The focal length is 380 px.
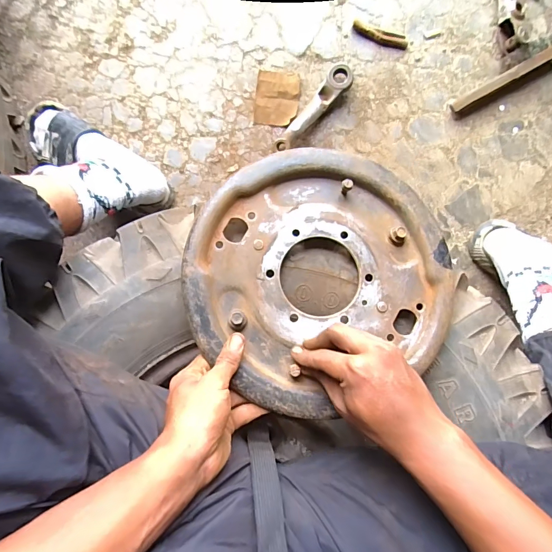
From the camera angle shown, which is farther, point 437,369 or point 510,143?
point 510,143

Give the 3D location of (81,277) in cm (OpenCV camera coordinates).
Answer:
(-23.3, 0.2, 45.2)

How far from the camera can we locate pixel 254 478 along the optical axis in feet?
1.150

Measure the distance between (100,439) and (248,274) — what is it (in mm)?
212

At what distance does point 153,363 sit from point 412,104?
24.01 inches

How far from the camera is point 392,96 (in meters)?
0.676

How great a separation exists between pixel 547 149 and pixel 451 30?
27.3 centimetres

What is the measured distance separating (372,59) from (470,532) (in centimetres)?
70.1

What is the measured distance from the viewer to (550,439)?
45.0 cm

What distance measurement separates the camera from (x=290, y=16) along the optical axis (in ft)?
2.190

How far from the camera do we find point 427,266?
43.3 cm

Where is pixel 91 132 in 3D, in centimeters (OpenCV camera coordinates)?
(-28.4, -22.0, 58.0)

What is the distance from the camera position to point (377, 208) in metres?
0.448

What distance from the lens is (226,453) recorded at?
35.0 cm

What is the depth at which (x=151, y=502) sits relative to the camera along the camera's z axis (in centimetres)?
28.5

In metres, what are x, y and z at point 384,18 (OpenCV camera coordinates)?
(0.194, -0.459, 0.673)

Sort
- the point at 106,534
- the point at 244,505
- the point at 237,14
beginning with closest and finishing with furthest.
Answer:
the point at 106,534 < the point at 244,505 < the point at 237,14

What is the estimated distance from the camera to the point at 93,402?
1.058 ft

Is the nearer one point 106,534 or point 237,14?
point 106,534

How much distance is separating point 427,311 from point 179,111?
1.738ft

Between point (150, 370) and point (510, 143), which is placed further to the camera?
point (510, 143)

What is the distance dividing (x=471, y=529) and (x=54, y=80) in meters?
0.842

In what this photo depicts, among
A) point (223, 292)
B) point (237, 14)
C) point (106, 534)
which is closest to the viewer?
point (106, 534)
